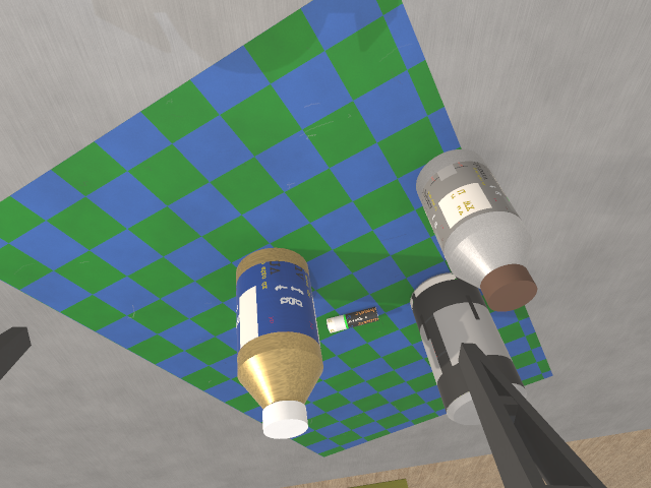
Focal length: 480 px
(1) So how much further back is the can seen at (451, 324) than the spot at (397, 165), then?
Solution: 5.8 cm
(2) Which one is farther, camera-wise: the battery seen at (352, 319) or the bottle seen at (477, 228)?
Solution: the battery
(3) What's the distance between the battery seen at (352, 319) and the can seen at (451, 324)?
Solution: 9.8 cm
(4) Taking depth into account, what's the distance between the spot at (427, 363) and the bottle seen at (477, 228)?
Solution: 31.6 cm
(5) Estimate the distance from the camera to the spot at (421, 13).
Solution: 27.4 cm
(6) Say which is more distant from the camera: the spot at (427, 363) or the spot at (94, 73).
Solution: the spot at (427, 363)
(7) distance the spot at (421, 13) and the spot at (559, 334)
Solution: 43.9 cm
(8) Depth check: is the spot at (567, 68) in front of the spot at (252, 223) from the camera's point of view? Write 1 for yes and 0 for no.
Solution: 1
